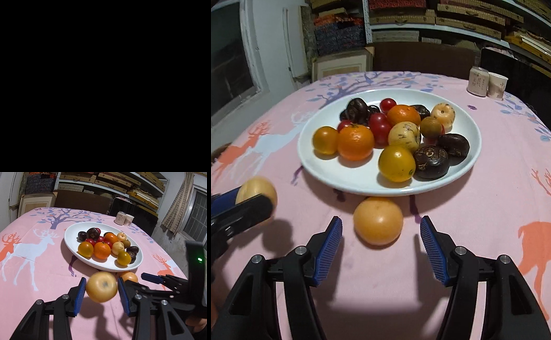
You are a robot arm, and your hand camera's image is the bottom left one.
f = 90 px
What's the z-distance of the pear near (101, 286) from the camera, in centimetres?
10.1 cm
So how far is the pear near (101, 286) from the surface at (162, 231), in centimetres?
186.7 cm
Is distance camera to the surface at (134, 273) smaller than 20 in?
yes
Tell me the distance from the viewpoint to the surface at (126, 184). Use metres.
1.051 m
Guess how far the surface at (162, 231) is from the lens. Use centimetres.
145.7 cm
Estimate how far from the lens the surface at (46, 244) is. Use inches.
8.6 in
